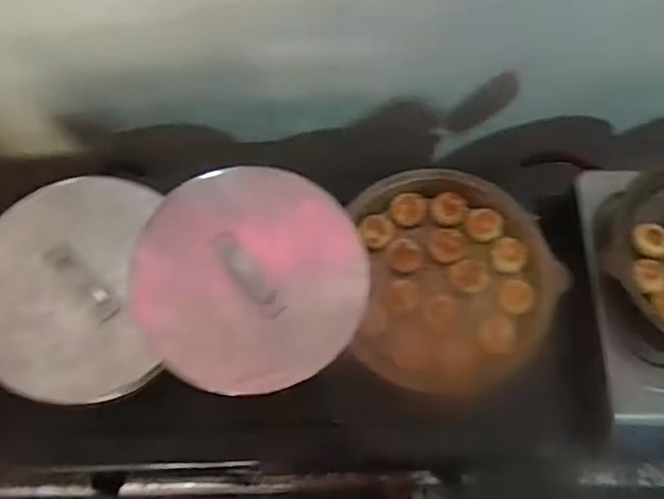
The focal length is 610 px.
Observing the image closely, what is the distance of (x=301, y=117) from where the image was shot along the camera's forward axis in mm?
1021

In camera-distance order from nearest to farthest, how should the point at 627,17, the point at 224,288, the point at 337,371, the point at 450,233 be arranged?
the point at 224,288 < the point at 450,233 < the point at 337,371 < the point at 627,17

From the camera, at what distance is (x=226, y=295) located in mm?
649

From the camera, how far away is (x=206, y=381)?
62.3cm

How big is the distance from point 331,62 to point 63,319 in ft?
1.972

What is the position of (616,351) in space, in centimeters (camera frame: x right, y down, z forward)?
(34.5, 12.4, 74.7)

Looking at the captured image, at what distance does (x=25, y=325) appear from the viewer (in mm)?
645

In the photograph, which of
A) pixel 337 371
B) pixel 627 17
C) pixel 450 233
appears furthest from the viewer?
pixel 627 17

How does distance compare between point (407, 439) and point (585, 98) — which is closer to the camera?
point (407, 439)

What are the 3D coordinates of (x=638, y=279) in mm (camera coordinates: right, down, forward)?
(361, 35, 725)

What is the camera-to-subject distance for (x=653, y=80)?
104.3cm

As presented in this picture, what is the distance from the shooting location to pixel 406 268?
2.404 feet

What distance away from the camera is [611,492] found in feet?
4.539

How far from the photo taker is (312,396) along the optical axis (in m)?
0.899

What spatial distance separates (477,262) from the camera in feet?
2.395

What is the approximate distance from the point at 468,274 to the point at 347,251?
151 mm

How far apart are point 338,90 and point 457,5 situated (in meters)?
0.251

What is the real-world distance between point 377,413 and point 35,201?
1.827 ft

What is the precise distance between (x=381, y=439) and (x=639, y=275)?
1.434 feet

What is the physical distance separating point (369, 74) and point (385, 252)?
1.438 feet

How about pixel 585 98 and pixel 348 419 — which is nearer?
pixel 348 419

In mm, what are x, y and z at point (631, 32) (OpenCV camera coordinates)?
(499, -361, 1023)
